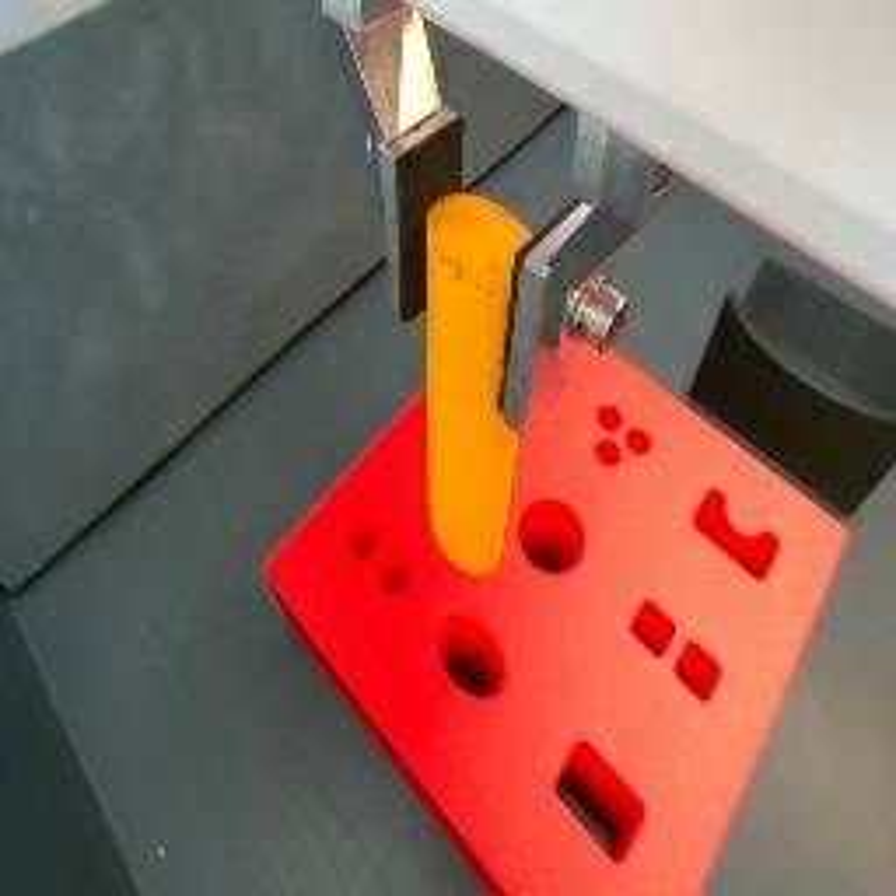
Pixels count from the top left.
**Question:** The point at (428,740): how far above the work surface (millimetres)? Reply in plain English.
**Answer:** Its height is 48 mm.

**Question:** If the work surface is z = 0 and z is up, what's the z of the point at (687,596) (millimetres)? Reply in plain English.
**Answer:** Its height is 48 mm.

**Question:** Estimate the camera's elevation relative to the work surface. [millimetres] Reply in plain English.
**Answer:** It's 316 mm up.

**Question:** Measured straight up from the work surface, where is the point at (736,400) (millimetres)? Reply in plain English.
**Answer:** Its height is 19 mm.

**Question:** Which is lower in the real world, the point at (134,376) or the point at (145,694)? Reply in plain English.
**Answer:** It's the point at (145,694).

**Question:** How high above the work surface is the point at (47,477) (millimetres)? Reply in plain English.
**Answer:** It's 32 mm up.

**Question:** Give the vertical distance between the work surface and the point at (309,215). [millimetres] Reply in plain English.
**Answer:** It's 49 mm up.

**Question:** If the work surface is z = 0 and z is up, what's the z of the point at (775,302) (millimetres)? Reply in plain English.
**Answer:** It's 18 mm up.

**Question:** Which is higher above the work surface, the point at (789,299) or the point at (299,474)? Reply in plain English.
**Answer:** It's the point at (789,299).

